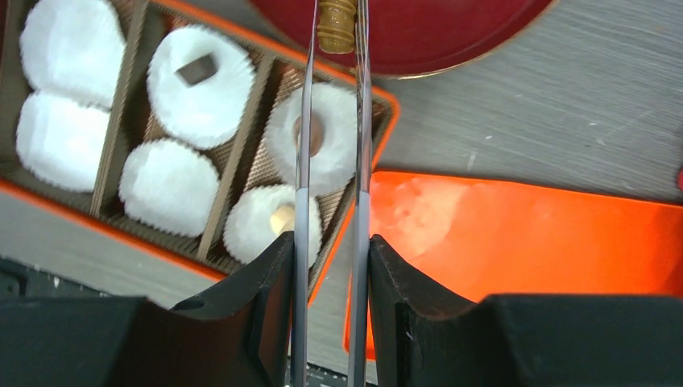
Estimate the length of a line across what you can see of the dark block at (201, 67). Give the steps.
Actual size ~ 3.0 cm
Opposite edges: (182, 79), (214, 61)
Size in pixels = sqrt((214 - 182)**2 + (79 - 61)**2) = 37 px
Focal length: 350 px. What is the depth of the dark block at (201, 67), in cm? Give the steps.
Distance = focal length * actual size / size in pixels = 350 * 3.0 / 37 = 28.4 cm
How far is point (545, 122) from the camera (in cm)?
30.0
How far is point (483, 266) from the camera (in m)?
0.338
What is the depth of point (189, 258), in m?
0.311
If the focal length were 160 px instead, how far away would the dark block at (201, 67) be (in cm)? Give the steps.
Distance = focal length * actual size / size in pixels = 160 * 3.0 / 37 = 13.0 cm
